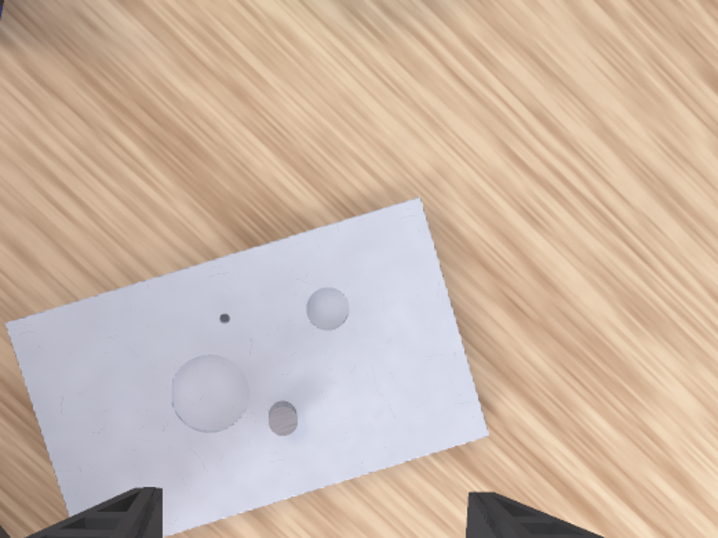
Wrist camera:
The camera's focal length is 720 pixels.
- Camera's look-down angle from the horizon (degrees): 83
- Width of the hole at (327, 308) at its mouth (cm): 2
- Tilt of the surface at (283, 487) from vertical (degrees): 90
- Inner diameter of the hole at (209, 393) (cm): 3
